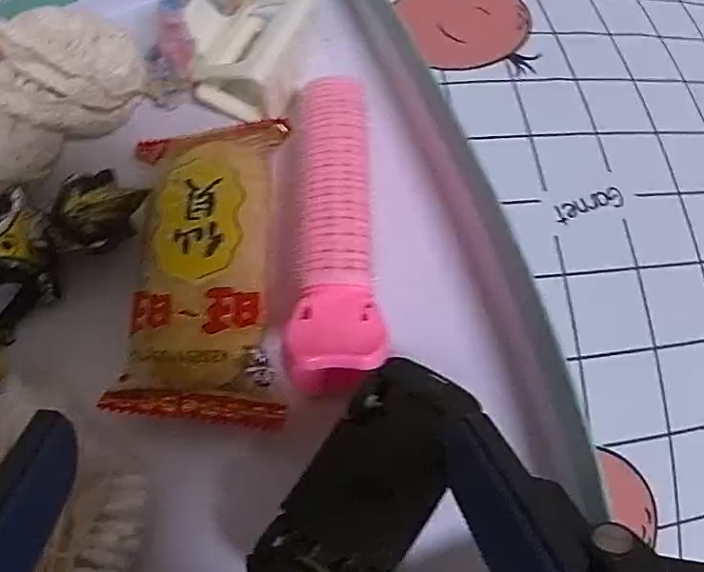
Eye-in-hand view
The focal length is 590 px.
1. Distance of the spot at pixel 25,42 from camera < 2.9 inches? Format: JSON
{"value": false}
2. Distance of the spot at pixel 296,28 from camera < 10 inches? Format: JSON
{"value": true}
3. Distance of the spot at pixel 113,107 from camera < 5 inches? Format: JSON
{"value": false}
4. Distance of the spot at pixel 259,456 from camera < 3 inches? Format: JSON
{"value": false}
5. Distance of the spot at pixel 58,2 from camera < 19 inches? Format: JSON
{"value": true}
